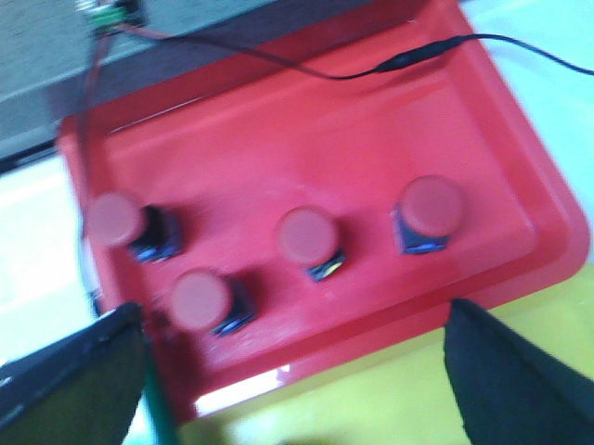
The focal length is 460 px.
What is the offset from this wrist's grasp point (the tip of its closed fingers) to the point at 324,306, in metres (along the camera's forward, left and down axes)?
(0.220, -0.019, 0.038)

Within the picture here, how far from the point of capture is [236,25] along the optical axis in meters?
0.31

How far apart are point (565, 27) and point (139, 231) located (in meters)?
0.36

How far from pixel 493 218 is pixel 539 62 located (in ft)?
0.44

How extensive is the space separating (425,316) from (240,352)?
133 millimetres

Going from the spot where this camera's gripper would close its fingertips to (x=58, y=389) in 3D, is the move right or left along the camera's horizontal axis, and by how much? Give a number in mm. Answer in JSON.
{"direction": "left", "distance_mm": 42}

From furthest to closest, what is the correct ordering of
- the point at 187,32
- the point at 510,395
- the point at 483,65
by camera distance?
the point at 483,65 → the point at 187,32 → the point at 510,395

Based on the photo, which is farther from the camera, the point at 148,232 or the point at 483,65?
the point at 483,65

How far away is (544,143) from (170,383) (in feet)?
1.06

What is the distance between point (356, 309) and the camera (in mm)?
333

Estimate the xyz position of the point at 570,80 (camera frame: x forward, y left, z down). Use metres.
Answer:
(0.359, -0.215, -0.103)

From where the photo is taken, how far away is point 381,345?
298 millimetres

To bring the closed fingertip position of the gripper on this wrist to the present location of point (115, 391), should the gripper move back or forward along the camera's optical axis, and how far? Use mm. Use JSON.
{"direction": "back", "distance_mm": 19}

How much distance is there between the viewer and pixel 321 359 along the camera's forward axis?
29.9 centimetres

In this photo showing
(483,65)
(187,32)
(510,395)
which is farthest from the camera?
(483,65)

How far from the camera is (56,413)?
75mm

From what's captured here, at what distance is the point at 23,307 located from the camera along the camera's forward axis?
1.184 ft

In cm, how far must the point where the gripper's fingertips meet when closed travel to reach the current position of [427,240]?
19.1

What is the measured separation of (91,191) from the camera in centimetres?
34.7

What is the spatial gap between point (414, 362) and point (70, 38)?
320 millimetres

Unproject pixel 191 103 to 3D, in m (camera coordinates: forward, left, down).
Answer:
(0.387, 0.086, -0.092)

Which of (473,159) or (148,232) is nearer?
(148,232)

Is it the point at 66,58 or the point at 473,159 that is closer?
the point at 66,58

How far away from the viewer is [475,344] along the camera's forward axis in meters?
0.10

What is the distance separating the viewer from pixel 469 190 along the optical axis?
346mm

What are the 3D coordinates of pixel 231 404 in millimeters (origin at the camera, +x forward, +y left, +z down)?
(298, 40, 125)

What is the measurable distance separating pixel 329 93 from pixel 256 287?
169 millimetres
